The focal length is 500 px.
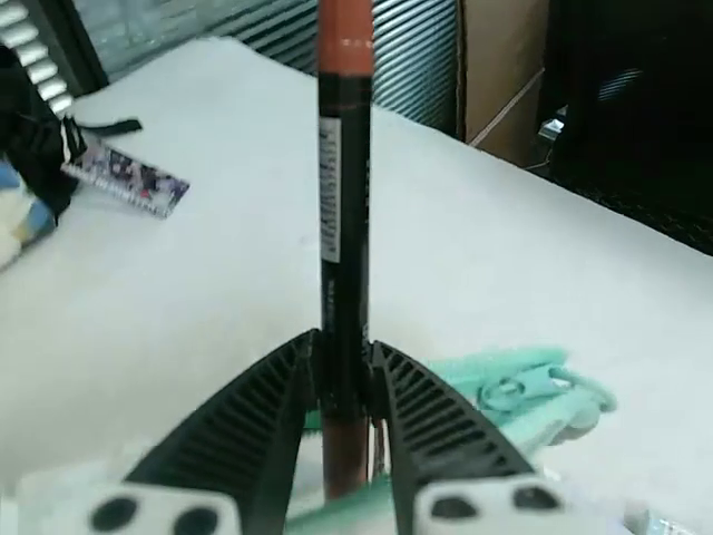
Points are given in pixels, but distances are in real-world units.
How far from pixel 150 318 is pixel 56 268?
108 mm

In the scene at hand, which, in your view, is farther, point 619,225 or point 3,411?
point 619,225

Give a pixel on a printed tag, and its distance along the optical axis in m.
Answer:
[124,176], 0.470 m

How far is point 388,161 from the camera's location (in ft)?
1.681

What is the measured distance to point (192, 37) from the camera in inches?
27.88

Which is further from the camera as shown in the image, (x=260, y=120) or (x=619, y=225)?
(x=260, y=120)

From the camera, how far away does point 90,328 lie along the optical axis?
391 mm

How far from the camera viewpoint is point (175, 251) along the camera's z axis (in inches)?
17.32

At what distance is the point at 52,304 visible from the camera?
15.97 inches

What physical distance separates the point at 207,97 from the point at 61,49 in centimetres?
16.8

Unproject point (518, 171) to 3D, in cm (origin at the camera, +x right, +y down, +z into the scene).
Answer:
(14.8, -9.6, 49.6)

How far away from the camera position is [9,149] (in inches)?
15.52

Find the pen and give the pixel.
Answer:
[342,168]

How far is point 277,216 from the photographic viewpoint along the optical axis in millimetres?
465

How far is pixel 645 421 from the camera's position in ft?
1.107

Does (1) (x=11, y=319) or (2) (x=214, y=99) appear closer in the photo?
(1) (x=11, y=319)

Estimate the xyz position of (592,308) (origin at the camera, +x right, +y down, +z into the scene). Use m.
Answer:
(0.175, 0.031, 0.395)

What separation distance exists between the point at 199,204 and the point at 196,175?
4.4 centimetres

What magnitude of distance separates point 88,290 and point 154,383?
114mm
